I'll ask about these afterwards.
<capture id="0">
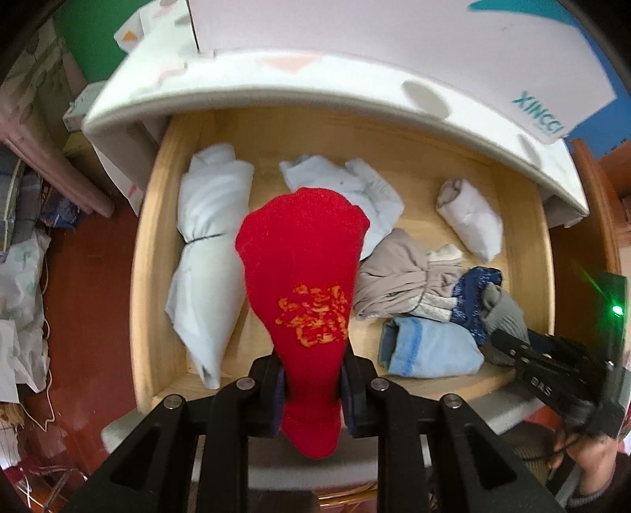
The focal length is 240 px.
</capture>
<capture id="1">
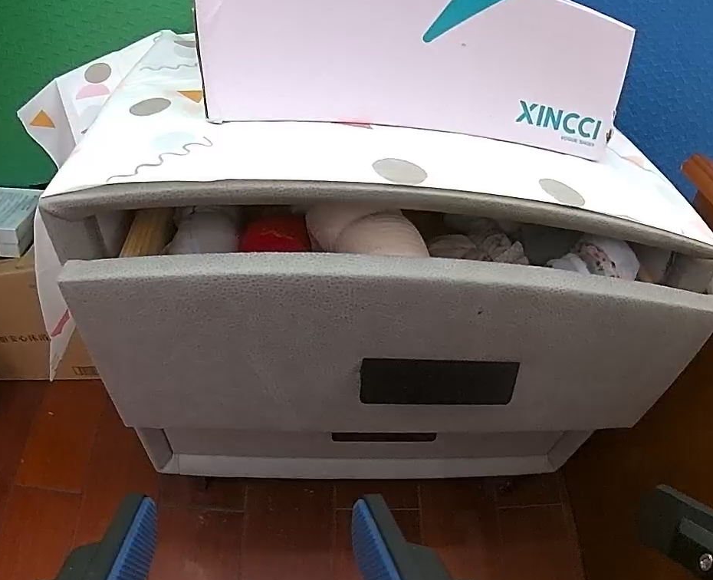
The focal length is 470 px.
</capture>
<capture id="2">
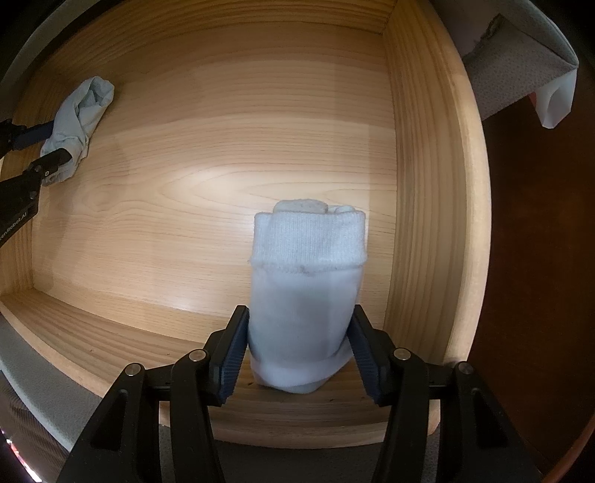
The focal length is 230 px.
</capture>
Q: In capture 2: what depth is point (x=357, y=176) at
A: roughly 13.1 centimetres
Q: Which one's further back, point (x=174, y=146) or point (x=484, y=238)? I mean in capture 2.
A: point (x=174, y=146)
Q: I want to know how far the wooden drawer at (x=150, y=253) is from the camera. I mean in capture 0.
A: roughly 12.9 centimetres
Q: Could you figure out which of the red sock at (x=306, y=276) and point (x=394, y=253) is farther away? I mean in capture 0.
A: point (x=394, y=253)
